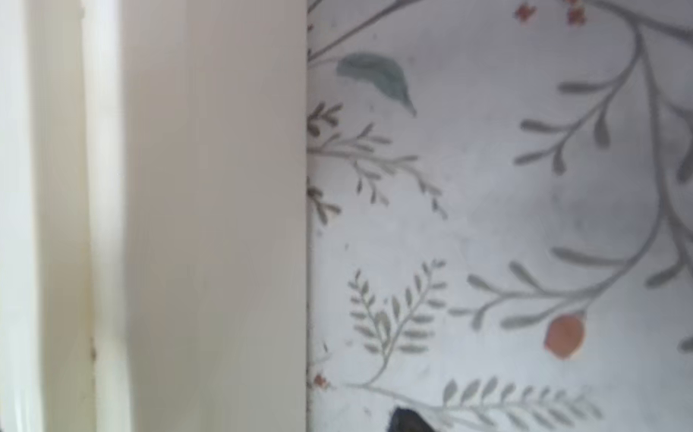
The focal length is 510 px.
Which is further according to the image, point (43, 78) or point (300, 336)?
point (300, 336)

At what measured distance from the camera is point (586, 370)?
5.87 inches

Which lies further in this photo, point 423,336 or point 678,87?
point 423,336

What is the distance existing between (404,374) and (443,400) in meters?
0.011

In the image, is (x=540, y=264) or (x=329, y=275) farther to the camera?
(x=329, y=275)

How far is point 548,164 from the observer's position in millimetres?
145

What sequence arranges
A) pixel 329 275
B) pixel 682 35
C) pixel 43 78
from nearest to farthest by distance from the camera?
pixel 43 78 < pixel 682 35 < pixel 329 275

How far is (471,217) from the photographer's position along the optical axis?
0.154 meters

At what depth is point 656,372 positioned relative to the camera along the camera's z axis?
0.471 ft

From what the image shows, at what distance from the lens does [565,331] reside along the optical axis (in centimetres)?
15.0

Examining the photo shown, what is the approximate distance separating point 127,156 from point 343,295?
0.298 feet

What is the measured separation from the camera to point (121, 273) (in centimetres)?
10.5

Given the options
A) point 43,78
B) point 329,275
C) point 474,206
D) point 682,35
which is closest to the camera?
point 43,78

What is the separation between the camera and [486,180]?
15.2 cm

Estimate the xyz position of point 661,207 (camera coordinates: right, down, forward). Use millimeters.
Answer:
(65, -3, 138)

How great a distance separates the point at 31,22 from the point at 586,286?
140 millimetres

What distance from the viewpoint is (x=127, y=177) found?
102 millimetres

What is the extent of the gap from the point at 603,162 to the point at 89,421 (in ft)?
0.434

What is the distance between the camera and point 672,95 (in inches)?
5.28

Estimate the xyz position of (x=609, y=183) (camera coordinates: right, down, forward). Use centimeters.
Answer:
(5.7, -0.8, 14.1)

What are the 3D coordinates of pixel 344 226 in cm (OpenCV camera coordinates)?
(-0.2, 0.3, 17.0)

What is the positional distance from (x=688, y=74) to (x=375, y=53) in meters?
0.069

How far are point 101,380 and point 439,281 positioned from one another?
0.095 meters
